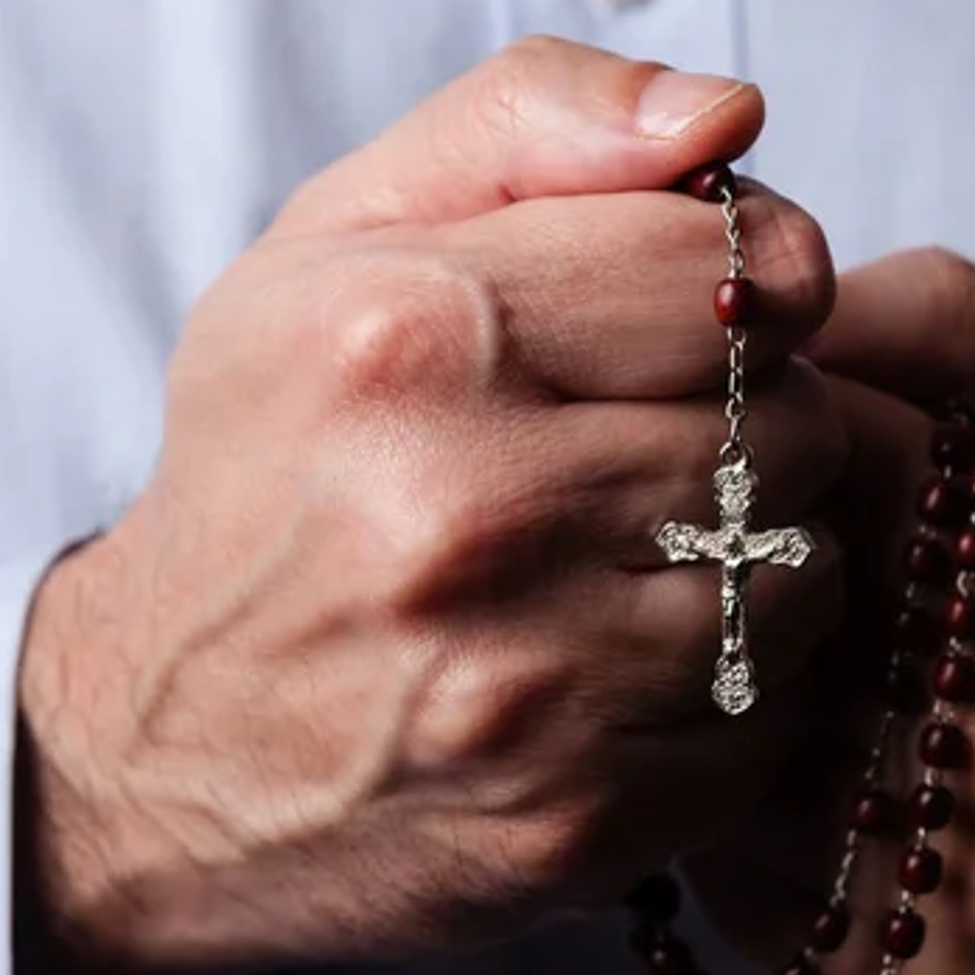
How wide is the silver crucifix from the gripper's point of view? 0.019m
Longest side of the silver crucifix — how long? 0.037m
how far away is the silver crucifix at (735,572) from the rosary at (906,696) 0.056m
